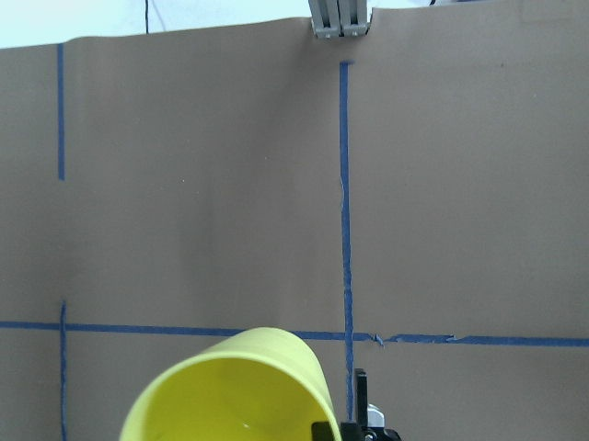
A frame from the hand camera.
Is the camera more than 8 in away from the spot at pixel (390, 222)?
Yes
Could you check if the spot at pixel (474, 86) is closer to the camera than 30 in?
Yes
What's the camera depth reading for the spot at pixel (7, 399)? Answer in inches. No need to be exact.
24 in from the camera.
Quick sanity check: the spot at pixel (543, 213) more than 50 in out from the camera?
No
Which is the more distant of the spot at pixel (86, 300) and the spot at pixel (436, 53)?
The spot at pixel (86, 300) is further away.
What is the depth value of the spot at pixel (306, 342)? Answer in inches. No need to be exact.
Maybe 21 in.
